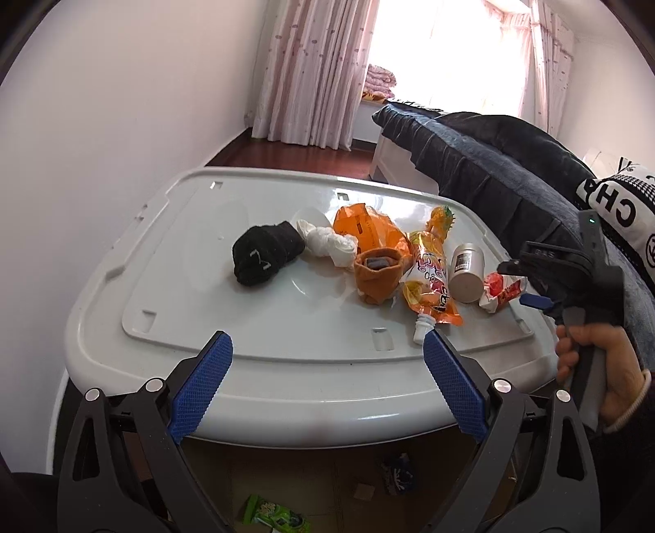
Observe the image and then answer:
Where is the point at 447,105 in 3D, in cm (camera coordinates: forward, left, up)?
(181.5, -109.8, 151.9)

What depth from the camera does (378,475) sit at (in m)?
0.358

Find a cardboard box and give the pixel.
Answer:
[327, 492]

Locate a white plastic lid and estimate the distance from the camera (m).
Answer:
[213, 311], 0.213 m

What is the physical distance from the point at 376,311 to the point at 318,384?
100 millimetres

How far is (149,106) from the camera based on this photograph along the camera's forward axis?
19.32 inches

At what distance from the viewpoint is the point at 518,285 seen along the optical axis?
26.4 centimetres

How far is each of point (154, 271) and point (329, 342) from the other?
0.202 metres

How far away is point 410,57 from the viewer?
1.507m

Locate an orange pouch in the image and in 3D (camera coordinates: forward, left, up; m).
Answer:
[431, 282], at (0.247, -0.105, -0.016)

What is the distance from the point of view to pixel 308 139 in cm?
179.8

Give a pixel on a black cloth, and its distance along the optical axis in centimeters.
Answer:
(266, 256), 23.1 centimeters

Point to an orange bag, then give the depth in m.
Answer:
[364,228], 0.304 m

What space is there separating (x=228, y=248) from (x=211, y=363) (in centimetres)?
21.7

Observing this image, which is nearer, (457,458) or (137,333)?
(137,333)

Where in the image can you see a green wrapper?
(274, 514)

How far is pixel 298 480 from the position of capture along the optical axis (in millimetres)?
339

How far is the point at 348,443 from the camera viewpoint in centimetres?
15.7

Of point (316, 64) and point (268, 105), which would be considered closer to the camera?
point (316, 64)

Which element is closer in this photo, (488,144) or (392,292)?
(392,292)

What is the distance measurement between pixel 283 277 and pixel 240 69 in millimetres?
1582

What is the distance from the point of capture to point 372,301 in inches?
10.04

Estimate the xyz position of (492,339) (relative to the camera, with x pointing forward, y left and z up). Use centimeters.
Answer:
(24.4, -19.2, -8.5)
